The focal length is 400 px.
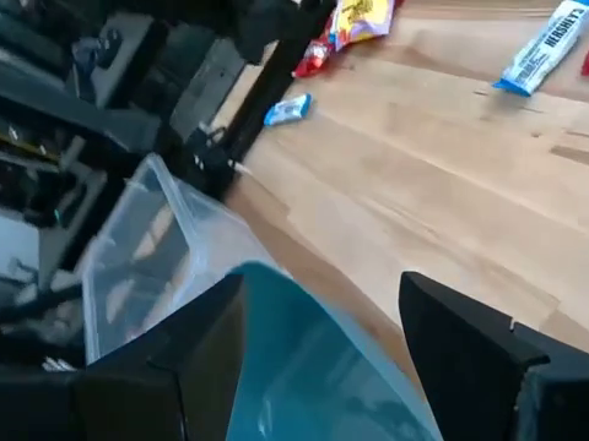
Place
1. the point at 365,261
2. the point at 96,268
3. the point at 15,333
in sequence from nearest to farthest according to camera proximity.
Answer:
the point at 365,261, the point at 96,268, the point at 15,333

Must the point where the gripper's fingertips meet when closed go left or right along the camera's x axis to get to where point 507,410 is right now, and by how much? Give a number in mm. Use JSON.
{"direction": "right", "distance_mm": 24}

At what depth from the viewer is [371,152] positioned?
438mm

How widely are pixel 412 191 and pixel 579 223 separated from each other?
5.50 inches

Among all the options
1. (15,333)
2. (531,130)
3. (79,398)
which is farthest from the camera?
(15,333)

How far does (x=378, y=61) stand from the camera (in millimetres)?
484

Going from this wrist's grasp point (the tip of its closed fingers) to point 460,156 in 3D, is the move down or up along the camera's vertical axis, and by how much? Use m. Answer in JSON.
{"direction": "up", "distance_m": 0.076}

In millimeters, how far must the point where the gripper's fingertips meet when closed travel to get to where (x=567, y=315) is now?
226

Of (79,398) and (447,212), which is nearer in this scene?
(79,398)

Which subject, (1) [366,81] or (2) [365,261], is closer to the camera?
(2) [365,261]

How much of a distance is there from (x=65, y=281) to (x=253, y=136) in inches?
30.10

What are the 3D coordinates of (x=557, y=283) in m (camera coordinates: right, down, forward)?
(0.177, 0.042, 0.267)

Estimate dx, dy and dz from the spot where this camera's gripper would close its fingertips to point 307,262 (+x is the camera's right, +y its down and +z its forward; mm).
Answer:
(5, 29, 338)

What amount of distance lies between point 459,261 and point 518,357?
279mm

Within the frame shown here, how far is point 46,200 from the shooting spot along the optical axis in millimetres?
1178

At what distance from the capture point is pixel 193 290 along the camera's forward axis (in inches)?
13.45

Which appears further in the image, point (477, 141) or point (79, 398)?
point (477, 141)

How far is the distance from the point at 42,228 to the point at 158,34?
0.709 metres

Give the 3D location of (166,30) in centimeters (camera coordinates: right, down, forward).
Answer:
(-29.9, -44.5, 92.4)

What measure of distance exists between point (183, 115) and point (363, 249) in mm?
3257

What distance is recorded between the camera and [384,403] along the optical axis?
32.1 centimetres

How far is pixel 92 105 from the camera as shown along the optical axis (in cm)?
52.7

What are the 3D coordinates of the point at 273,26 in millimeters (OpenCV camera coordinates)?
(-18, -161, 330)

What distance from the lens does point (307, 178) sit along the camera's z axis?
0.502 metres

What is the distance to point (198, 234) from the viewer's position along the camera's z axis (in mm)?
357

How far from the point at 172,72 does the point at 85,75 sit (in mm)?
2427

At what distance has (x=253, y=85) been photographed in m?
0.673
